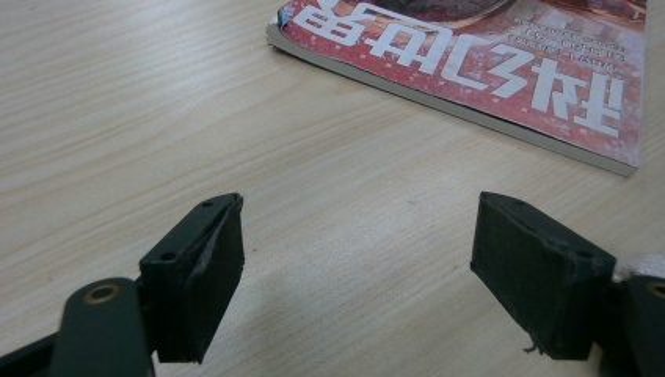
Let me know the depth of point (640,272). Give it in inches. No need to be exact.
Approx. 5 in.

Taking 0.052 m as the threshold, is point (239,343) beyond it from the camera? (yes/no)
Yes.

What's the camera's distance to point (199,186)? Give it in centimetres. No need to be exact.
Approx. 15 cm.

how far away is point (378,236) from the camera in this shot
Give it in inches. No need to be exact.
Approx. 5 in.

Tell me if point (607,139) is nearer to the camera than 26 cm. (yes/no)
Yes.

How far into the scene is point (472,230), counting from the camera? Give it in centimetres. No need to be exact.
Approx. 14 cm.

